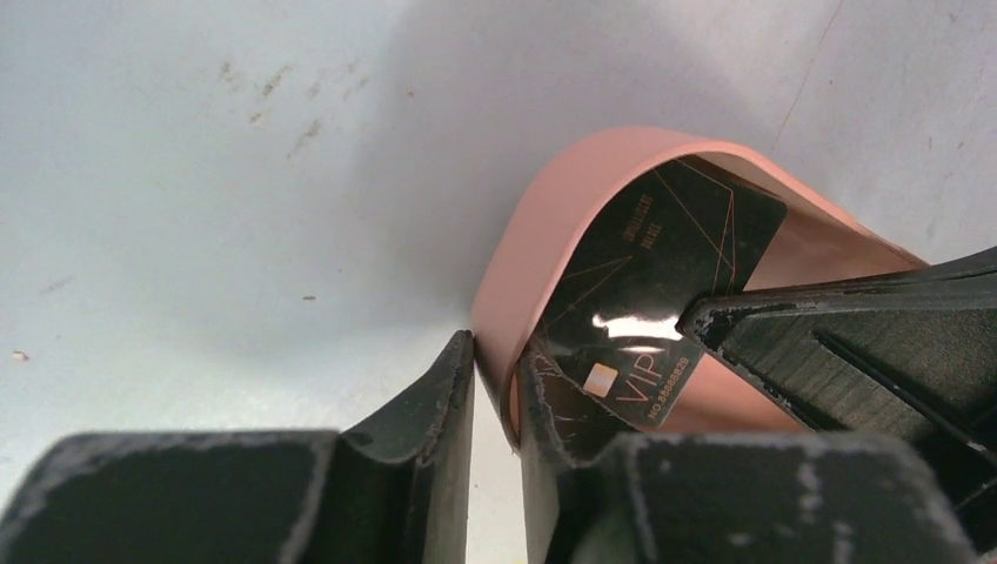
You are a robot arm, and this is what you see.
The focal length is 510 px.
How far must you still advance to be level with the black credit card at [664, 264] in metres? 0.024 meters
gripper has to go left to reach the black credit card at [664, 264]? no
